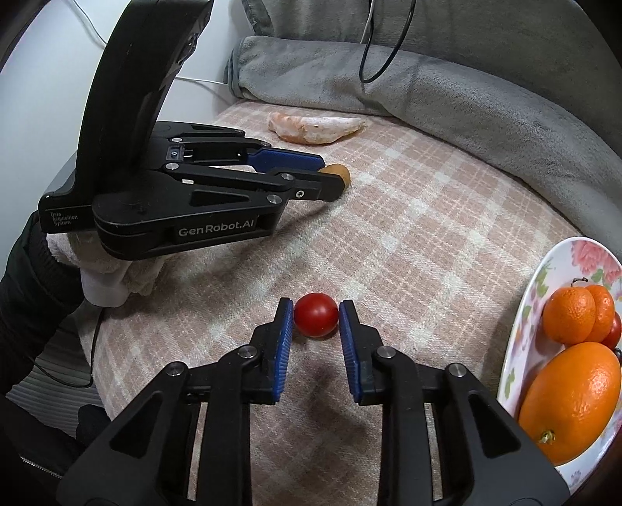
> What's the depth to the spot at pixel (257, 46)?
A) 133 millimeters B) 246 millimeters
B)
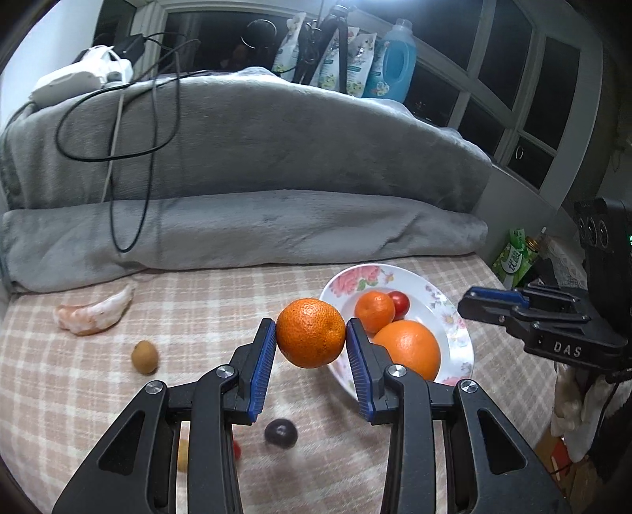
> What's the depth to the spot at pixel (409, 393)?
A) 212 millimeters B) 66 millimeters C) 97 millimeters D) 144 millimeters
B)
